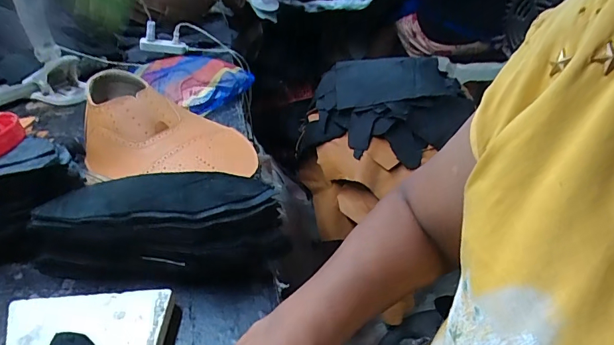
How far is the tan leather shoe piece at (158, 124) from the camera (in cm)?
59.8
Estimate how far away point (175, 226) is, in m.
0.374
